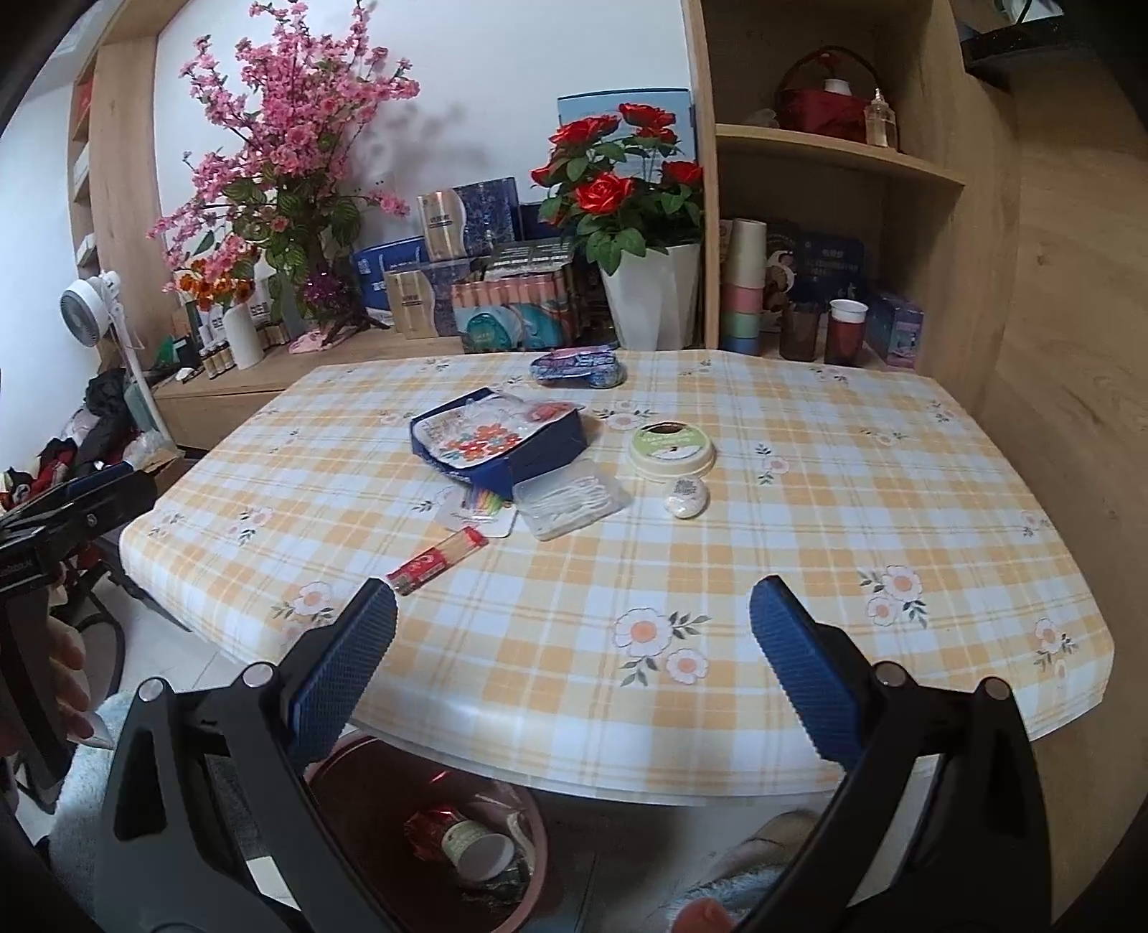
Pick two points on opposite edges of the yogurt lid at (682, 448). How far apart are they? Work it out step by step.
True size ≈ 8.3 cm
Edge pixels: (629, 454), (712, 445)
Size in pixels = √((712 - 629)² + (454 - 445)²) = 83 px
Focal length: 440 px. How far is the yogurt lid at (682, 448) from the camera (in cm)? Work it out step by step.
Depth = focal length · true size / size in pixels = 440 · 8.3 / 83 = 44.0 cm
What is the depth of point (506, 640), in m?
0.28
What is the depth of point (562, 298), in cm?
69.7
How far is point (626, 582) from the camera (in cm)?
31.4
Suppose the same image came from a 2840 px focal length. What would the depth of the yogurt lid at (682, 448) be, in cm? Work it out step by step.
Depth = focal length · true size / size in pixels = 2840 · 8.3 / 83 = 284.0 cm
